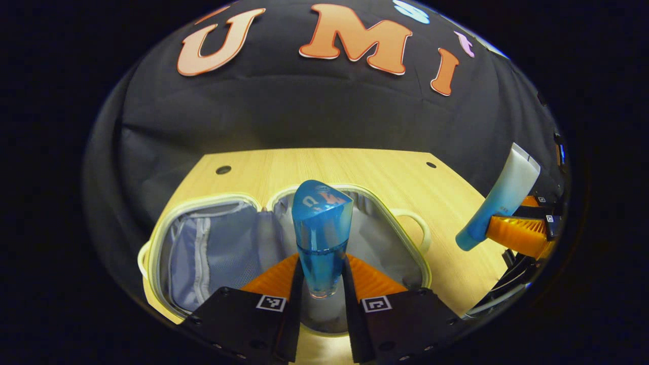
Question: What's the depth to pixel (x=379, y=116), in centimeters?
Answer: 57 centimeters

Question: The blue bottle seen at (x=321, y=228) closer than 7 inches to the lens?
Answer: Yes

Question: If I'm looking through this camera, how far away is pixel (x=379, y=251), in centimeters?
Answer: 28 centimeters

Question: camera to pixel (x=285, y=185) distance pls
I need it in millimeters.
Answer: 472 millimeters

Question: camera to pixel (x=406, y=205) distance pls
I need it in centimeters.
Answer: 44 centimeters

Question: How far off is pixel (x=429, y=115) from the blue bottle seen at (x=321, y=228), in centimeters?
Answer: 81 centimeters

